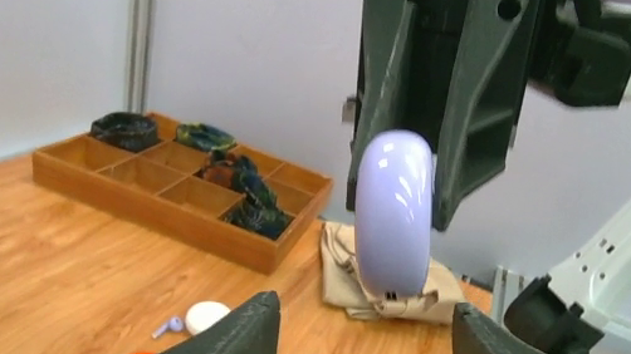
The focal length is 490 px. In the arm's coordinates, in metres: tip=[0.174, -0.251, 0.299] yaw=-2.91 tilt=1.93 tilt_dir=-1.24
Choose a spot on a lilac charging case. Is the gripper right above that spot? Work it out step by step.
Lilac charging case: pixel (395, 176)
Where the gripper would land: (362, 307)
Error right in the picture ≈ -0.004 m
Error up in the picture ≈ -0.006 m, after correcting for the viewing angle (in raw pixels, the point is above the landing spot)
Picture right, in the arm's axes = (cos(yaw), sin(yaw)) = (cos(-2.91), sin(-2.91)) = (-0.973, -0.230)
Picture up, in the arm's axes = (-sin(yaw), cos(yaw)) = (0.230, -0.973)
Move = error right × picture right + error up × picture up = -0.004 × (-0.973, -0.230) + (-0.006) × (0.230, -0.973) = (0.003, 0.007) m
Target = tip + move = (0.174, -0.251) + (0.003, 0.007) = (0.177, -0.244) m
Distance to move = √(0.003² + 0.007²) = 0.008 m
Lined up (within 0.02 m)? 0.008 < 0.02, so yes
